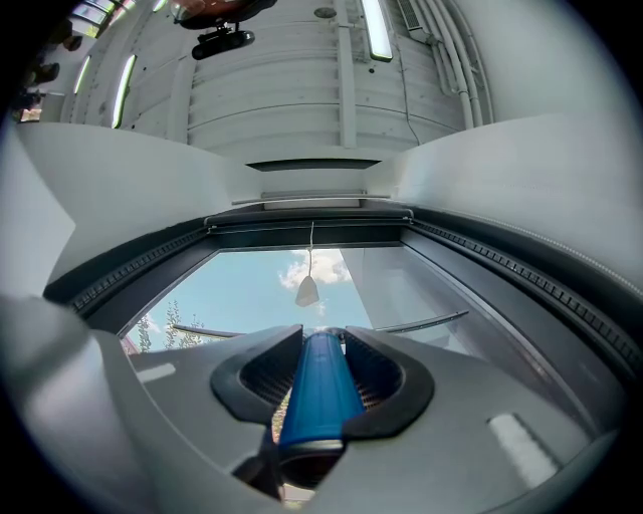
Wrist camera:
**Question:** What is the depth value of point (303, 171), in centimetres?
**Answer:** 103.6 cm

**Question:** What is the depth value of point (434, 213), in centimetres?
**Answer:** 38.7 cm

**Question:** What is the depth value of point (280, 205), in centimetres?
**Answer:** 112.0 cm

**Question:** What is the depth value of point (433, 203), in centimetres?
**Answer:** 41.7 cm

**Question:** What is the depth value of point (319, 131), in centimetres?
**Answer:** 116.9 cm

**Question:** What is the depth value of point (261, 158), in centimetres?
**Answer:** 105.0 cm

